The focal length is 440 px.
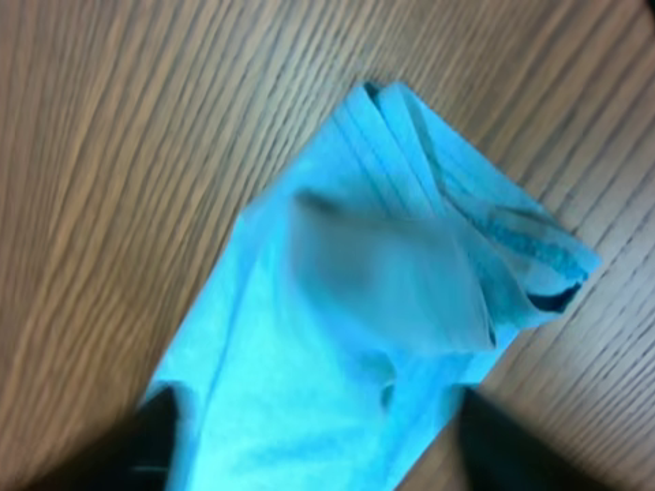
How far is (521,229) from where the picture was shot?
0.605 feet

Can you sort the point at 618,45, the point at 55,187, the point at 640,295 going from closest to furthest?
the point at 618,45, the point at 640,295, the point at 55,187

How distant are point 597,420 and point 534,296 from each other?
7.9cm

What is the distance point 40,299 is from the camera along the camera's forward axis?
0.249 metres

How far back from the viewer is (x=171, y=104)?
7.95 inches

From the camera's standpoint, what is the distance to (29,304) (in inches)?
9.90

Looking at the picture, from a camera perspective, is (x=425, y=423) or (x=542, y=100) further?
(x=425, y=423)

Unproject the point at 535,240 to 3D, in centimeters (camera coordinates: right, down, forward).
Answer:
(8.5, -0.2, 18.3)

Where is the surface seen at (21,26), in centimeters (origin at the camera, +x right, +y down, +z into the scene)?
(-14.5, -10.3, 20.3)

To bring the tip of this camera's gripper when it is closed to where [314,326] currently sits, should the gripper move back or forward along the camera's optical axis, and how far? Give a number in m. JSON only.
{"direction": "forward", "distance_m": 0.106}

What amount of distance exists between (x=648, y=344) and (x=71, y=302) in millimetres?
292

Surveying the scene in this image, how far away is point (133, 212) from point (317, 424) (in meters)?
0.144

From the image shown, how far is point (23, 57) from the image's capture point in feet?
0.679

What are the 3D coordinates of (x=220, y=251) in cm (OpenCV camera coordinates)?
(-5.4, 0.3, 22.0)

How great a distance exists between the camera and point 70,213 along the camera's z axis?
0.228 m

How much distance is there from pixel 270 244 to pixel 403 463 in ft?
0.451

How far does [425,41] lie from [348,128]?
45 millimetres

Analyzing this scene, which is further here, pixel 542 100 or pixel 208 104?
pixel 208 104

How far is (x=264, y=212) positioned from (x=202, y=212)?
3.3 cm

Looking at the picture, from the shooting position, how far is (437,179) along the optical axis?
7.41 inches

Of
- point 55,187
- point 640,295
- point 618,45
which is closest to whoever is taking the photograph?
point 618,45

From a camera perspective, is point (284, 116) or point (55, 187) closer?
point (284, 116)

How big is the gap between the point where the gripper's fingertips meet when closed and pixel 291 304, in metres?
0.108

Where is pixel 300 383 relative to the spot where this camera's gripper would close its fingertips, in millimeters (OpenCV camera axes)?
(-11, 34, 123)

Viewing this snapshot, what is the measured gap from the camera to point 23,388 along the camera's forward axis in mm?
272

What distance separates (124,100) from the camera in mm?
205

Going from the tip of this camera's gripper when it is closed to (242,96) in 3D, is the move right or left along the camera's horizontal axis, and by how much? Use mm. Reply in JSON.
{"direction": "left", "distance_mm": 35}
